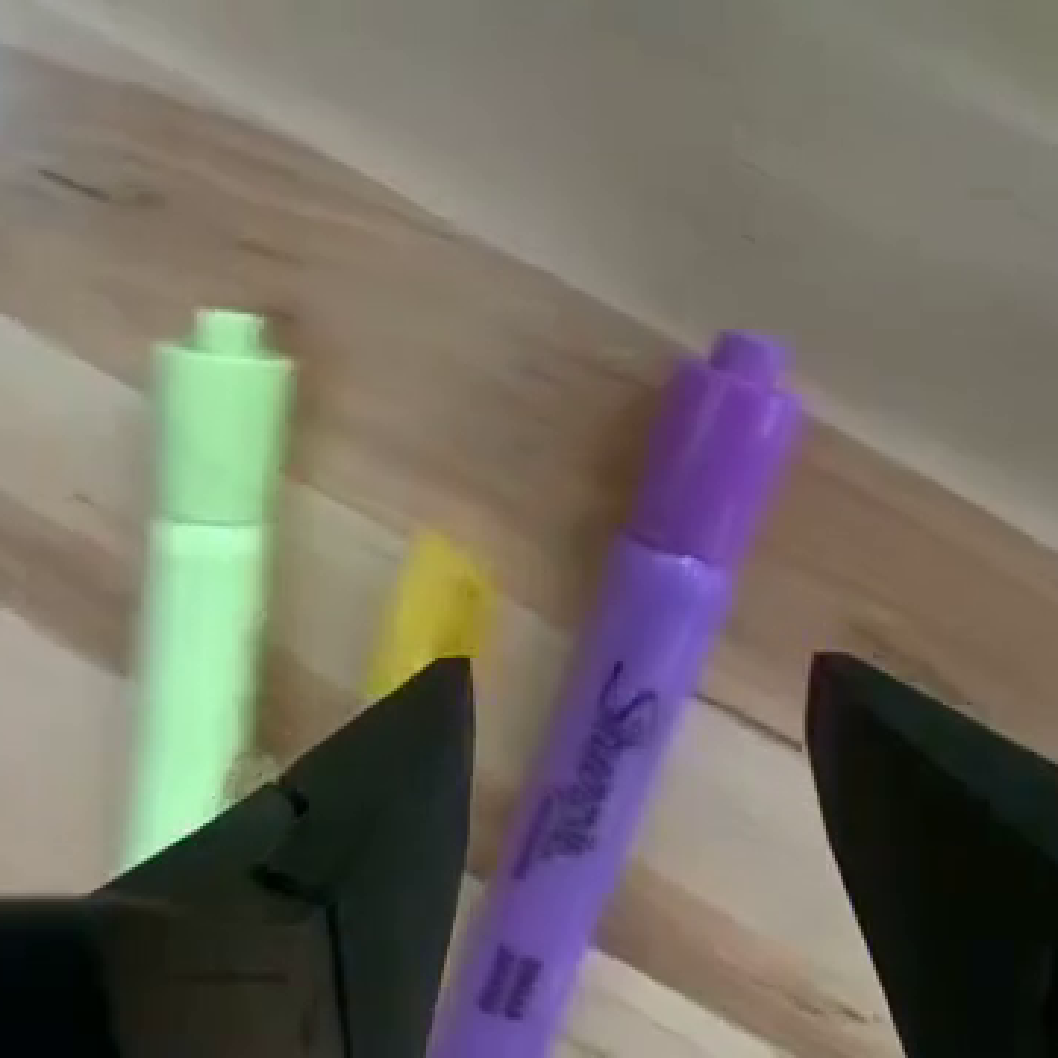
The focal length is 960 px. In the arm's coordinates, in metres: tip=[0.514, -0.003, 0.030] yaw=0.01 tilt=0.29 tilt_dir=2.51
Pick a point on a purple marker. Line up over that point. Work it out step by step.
Purple marker: pixel (724, 439)
Where the gripper would land: (672, 649)
Error right in the picture ≈ 0.005 m
Error up in the picture ≈ 0.028 m
Picture right, in the arm's axes = (cos(yaw), sin(yaw)) = (cos(0.01), sin(0.01)) = (1.000, 0.010)
Picture up, in the arm's axes = (-sin(yaw), cos(yaw)) = (-0.010, 1.000)
Move = error right × picture right + error up × picture up = 0.005 × (1.000, 0.010) + 0.028 × (-0.010, 1.000) = (0.005, 0.028) m
Goal = tip + move = (0.514, -0.003) + (0.005, 0.028) = (0.519, 0.025) m
Distance to move = √(0.005² + 0.028²) = 0.028 m
Lined up to begin with (within 0.02 m)? 0.028 ≥ 0.02, so no
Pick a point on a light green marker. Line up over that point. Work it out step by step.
Light green marker: pixel (227, 377)
Where the gripper would land: (672, 649)
Error right in the picture ≈ -0.062 m
Error up in the picture ≈ 0.036 m
Picture right, in the arm's axes = (cos(yaw), sin(yaw)) = (cos(0.01), sin(0.01)) = (1.000, 0.010)
Picture up, in the arm's axes = (-sin(yaw), cos(yaw)) = (-0.010, 1.000)
Move = error right × picture right + error up × picture up = -0.062 × (1.000, 0.010) + 0.036 × (-0.010, 1.000) = (-0.062, 0.035) m
Goal = tip + move = (0.514, -0.003) + (-0.062, 0.035) = (0.452, 0.032) m
Distance to move = √((-0.062)² + 0.035²) = 0.071 m
Lined up to begin with (within 0.02 m)? 0.071 ≥ 0.02, so no
